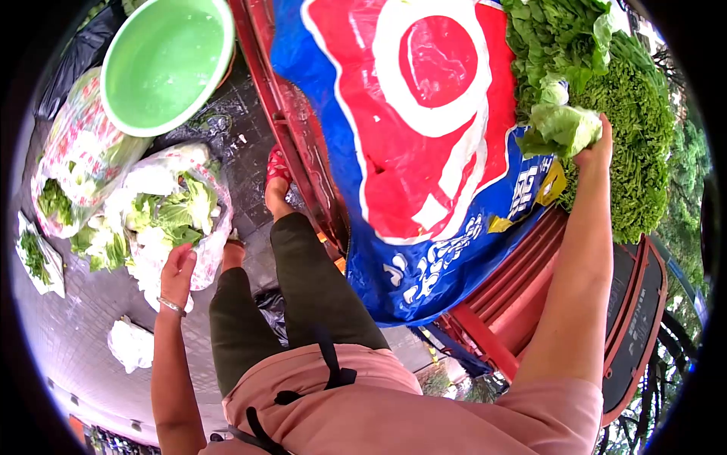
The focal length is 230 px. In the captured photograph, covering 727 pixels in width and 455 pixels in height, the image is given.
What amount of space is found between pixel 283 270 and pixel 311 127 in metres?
0.33

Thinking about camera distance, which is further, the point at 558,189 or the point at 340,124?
the point at 558,189

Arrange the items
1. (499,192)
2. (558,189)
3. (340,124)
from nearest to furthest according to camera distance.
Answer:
(340,124) < (499,192) < (558,189)

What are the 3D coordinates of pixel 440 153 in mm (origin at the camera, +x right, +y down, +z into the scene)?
(117, -118, 331)

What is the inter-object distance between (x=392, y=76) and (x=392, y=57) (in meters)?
0.03

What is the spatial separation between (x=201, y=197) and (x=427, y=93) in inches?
28.76

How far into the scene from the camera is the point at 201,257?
69.1 cm

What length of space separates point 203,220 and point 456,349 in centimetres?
88.1

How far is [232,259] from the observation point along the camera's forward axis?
2.498 feet

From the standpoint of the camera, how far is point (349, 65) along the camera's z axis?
22.2 cm

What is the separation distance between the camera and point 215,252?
0.62 metres

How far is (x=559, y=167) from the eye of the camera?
21.84 inches

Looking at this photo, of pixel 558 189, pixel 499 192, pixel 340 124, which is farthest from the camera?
pixel 558 189

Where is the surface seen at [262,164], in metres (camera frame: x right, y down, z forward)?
(-0.365, -0.233, 0.746)

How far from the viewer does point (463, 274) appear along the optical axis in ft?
1.92

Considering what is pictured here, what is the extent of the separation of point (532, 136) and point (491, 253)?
40.1cm

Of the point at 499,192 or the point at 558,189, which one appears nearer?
the point at 499,192

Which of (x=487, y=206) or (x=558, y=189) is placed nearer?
(x=487, y=206)

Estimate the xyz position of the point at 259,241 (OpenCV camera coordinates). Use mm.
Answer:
(-448, 50, 918)

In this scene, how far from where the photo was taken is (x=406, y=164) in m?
0.29

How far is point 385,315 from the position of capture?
0.60m

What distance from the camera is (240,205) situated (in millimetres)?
799

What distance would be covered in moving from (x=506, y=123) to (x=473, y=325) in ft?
1.59
